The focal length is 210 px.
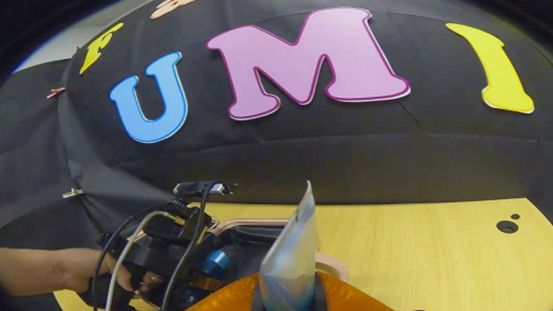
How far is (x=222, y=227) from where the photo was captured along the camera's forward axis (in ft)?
1.36

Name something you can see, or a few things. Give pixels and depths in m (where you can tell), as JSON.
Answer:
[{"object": "blue cap", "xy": [218, 260]}, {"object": "wooden table", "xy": [436, 262], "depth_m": 0.206}, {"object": "flat tube", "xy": [290, 262]}]

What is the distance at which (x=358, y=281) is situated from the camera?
0.756 feet

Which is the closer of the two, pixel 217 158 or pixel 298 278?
pixel 298 278

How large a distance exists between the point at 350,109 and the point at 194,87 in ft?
1.18

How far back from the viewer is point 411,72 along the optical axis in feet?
0.94

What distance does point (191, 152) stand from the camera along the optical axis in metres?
0.56

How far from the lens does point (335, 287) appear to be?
9.5 centimetres

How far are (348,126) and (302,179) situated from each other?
186mm

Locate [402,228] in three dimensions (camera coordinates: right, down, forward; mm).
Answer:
(253, 150, 330)

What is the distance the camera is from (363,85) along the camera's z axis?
341 millimetres

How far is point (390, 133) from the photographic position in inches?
14.33

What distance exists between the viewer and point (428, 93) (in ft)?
0.96

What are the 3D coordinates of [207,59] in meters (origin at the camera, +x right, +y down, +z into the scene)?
(-0.161, -0.276, 0.412)

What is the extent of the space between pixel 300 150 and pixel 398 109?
237mm

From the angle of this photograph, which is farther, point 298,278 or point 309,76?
point 309,76

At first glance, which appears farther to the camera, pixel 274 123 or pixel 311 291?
pixel 274 123

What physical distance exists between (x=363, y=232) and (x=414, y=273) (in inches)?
6.16
